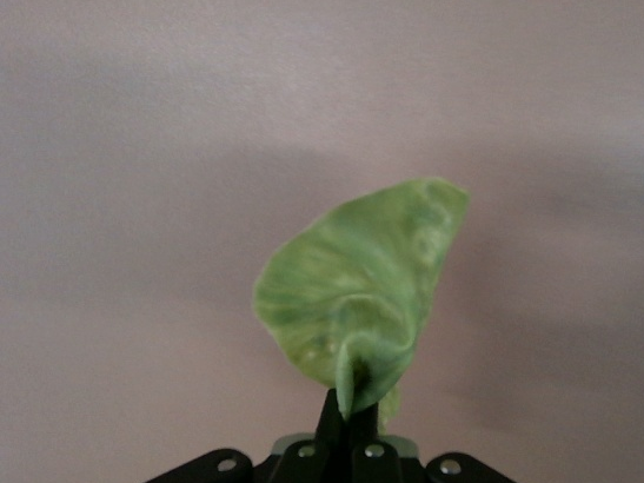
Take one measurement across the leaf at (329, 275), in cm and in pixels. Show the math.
Physical span ~ 5.1 cm
Edges: (273, 255), (429, 311)
Apparent span = sqrt((429 - 273)**2 + (311 - 255)**2) = 166 px
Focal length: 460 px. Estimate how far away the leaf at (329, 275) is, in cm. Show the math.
Depth = focal length * physical span / apparent span = 460 * 5.1 / 166 = 14.1 cm
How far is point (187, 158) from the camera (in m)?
0.246
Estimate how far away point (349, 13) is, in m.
0.218
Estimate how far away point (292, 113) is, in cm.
23.3
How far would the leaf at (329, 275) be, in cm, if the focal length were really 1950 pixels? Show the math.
Depth = focal length * physical span / apparent span = 1950 * 5.1 / 166 = 59.9 cm
